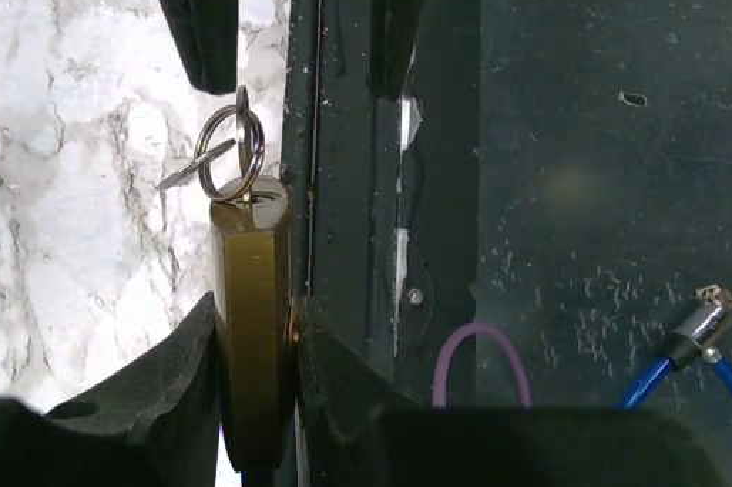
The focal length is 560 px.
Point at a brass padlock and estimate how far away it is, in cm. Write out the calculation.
Pixel: (251, 231)
Opposite edges: (217, 324), (287, 323)
Span in the image = √((287 − 217)² + (324 − 323)²) = 70 px
True span ≈ 1.2 cm
Depth = focal length × true span ÷ span in the image = 560 × 1.2 ÷ 70 = 9.6 cm
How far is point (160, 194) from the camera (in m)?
0.376
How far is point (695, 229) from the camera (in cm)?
45.0
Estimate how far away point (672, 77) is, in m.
0.453
